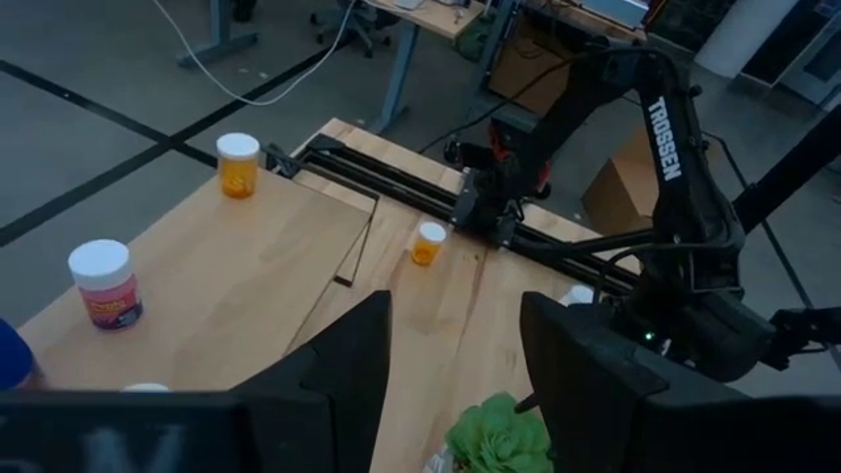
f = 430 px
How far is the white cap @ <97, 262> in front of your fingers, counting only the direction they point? About 19.6 cm
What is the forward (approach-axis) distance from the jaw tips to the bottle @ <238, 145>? About 39.2 cm
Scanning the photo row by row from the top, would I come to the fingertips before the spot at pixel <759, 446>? Yes
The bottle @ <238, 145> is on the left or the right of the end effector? Left
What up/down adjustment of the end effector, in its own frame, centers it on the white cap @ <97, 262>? Down 6.8 cm
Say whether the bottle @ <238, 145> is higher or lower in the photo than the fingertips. Higher
